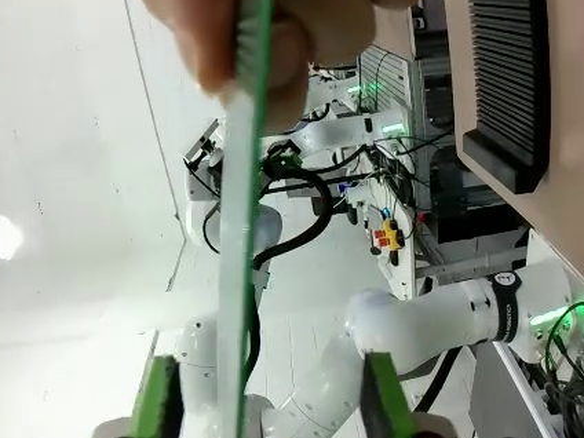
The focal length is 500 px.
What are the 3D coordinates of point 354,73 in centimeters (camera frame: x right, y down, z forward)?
(35.9, -81.5, 269.4)

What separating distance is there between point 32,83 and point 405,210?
4.169 m

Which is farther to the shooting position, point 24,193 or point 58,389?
point 24,193

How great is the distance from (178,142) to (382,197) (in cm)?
312.0

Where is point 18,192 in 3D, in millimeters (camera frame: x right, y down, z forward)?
(-3012, -320, 4897)

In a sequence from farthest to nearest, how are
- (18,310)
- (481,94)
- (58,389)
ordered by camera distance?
(18,310)
(58,389)
(481,94)

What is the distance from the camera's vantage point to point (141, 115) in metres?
4.743

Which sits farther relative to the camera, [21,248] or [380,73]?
[21,248]

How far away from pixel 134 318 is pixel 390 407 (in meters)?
4.409

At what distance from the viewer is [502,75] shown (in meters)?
0.594

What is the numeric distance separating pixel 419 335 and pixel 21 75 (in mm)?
4938

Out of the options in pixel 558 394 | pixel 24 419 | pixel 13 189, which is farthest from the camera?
pixel 13 189

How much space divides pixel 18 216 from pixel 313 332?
355.8 cm

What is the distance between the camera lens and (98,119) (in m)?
4.718

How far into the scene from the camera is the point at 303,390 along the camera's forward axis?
816 mm

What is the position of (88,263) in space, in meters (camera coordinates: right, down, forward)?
(-2.216, 0.482, 5.086)

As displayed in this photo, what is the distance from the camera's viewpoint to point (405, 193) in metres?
1.939

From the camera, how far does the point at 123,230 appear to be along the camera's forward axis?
17.494 feet

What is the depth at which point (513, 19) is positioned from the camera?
525 millimetres

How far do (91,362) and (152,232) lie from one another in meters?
2.015

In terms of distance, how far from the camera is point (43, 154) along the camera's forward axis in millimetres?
4781

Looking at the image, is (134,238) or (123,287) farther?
(134,238)

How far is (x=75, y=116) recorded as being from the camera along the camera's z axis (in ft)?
15.284
